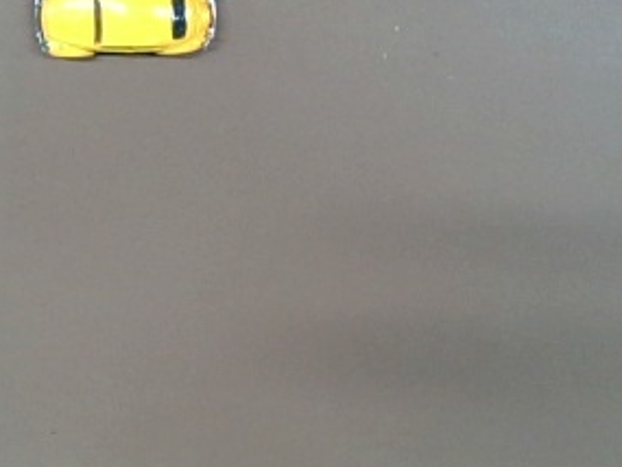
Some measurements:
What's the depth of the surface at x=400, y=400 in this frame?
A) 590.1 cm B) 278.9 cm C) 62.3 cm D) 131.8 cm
C)

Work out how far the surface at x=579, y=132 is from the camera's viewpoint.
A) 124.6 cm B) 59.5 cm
B)

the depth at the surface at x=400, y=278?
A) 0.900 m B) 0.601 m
B)

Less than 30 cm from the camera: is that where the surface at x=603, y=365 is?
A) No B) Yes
A)

